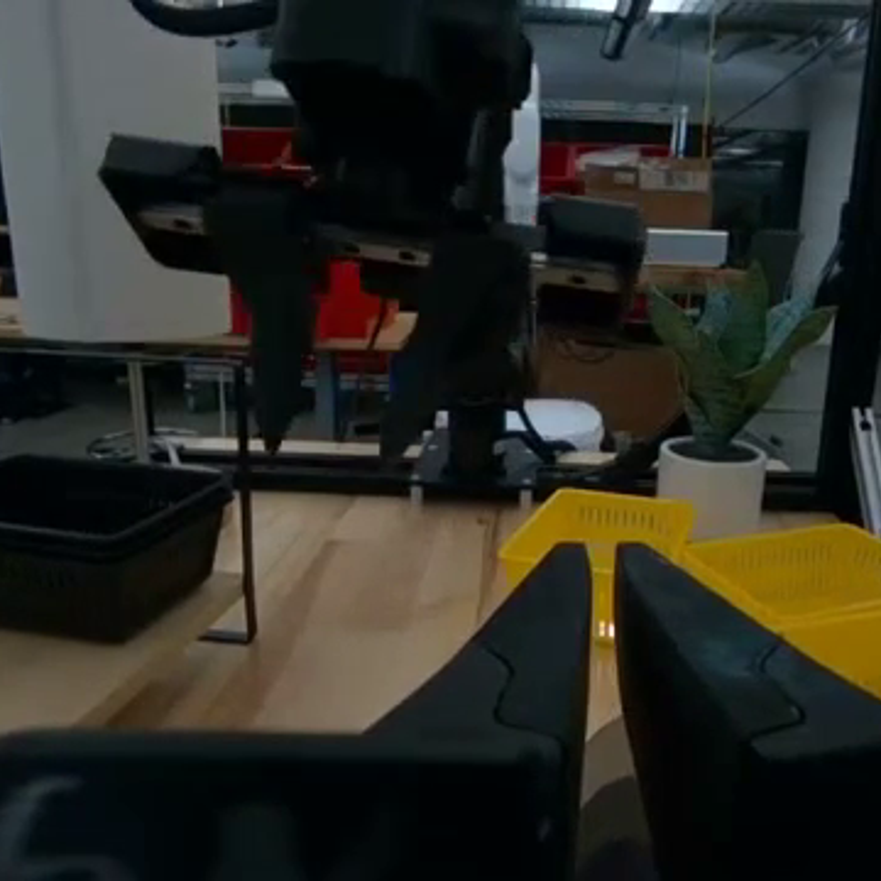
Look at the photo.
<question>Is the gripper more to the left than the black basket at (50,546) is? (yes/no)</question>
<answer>No</answer>
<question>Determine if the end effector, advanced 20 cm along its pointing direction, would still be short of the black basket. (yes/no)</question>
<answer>Yes</answer>
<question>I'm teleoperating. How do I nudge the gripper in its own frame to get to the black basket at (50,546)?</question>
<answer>Left: 25.3 cm, then down: 12.2 cm, then forward: 25.0 cm</answer>
